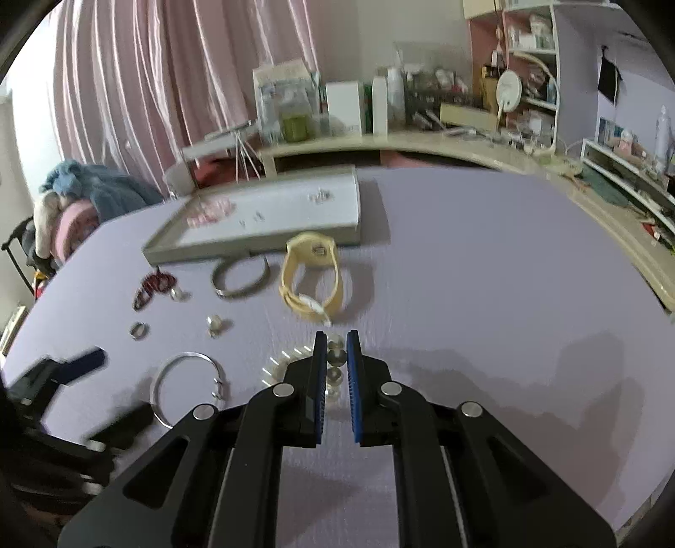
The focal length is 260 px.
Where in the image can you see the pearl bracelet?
[337, 358]

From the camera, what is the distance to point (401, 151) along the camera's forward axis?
0.709m

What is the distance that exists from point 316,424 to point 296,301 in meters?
0.141

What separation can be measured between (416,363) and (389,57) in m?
1.189

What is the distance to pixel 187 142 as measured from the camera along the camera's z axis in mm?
946

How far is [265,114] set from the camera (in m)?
0.683

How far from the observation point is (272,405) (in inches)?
2.63

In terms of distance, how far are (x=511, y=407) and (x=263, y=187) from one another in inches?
17.74

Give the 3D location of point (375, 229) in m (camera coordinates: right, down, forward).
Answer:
(0.045, -0.053, 0.300)

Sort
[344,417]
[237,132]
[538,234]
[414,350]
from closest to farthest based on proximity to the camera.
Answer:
[344,417] → [414,350] → [538,234] → [237,132]

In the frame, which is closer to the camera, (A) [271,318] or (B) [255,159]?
(A) [271,318]

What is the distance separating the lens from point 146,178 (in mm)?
1033

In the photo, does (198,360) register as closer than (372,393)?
No

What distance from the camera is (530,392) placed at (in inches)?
5.20

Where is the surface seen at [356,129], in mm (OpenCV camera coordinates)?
(61, -470, 750)

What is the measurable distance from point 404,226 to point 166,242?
1.122 ft

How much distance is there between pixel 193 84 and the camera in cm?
79.1

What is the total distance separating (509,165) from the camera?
50.5 cm
